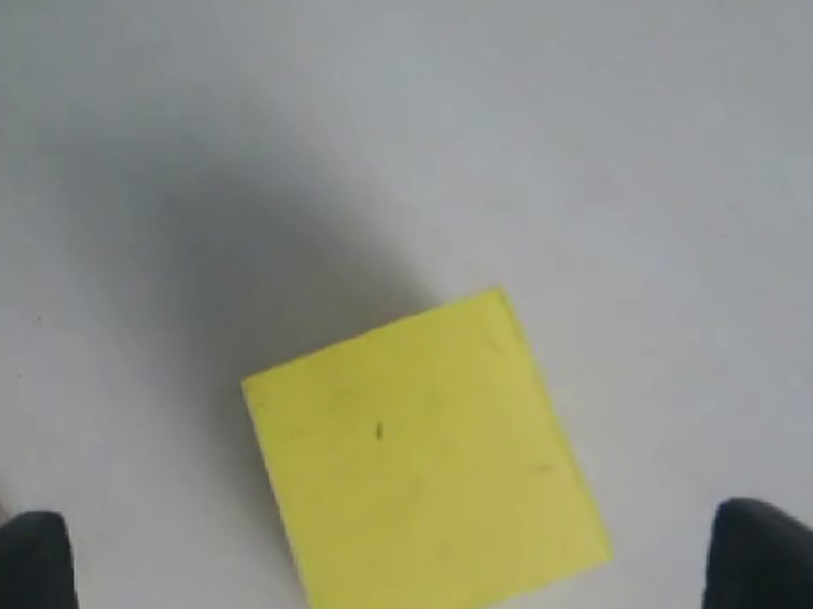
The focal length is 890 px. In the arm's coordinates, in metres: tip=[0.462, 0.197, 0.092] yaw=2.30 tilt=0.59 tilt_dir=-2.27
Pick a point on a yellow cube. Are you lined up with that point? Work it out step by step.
Yellow cube: at (432, 494)
Going straight down, the gripper lands at: (407, 558)
Gap right in the image ≈ 0.005 m
Gap up in the image ≈ 0.013 m
Image right, in the arm's axes = (cos(yaw), sin(yaw)) = (cos(2.30), sin(2.30)) = (-0.666, 0.746)
Image up, in the arm's axes = (-sin(yaw), cos(yaw)) = (-0.746, -0.666)
Move = gap right × image right + gap up × image up = 0.005 × (-0.666, 0.746) + 0.013 × (-0.746, -0.666) = (-0.013, -0.005) m
New position = tip + move = (0.462, 0.197) + (-0.013, -0.005) = (0.449, 0.192) m
Length of the move = √((-0.013)² + (-0.005)²) = 0.014 m
Lined up (within 0.02 m)? 0.014 < 0.02, so yes
